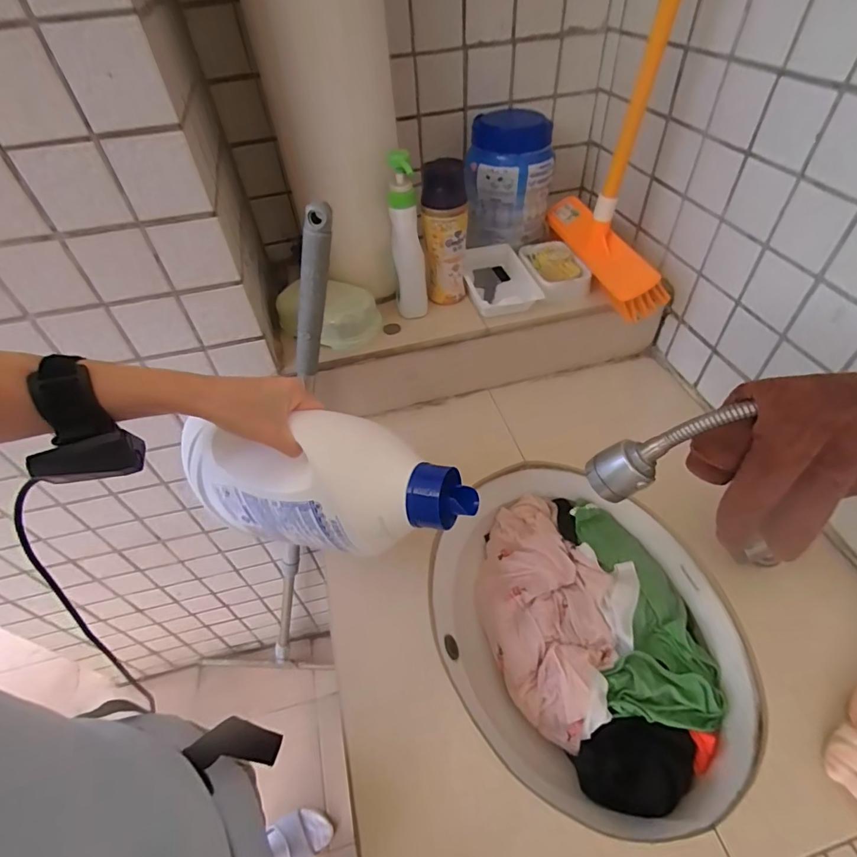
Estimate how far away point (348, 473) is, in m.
0.404
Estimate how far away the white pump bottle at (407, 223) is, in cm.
62.9
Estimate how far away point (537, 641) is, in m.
0.558
